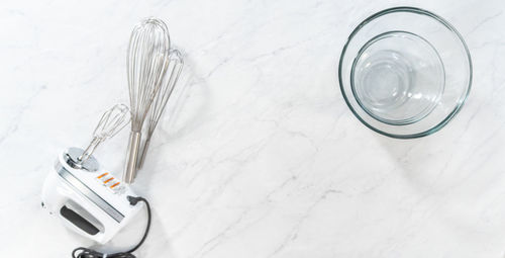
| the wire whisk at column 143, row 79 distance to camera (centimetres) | 98.3 |
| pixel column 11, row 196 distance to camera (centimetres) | 99.8 |
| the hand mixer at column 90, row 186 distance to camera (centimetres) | 93.1 |
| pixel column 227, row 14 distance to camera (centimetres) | 97.8 |
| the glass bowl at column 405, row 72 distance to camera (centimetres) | 94.5 |
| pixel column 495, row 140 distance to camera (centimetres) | 98.7 |
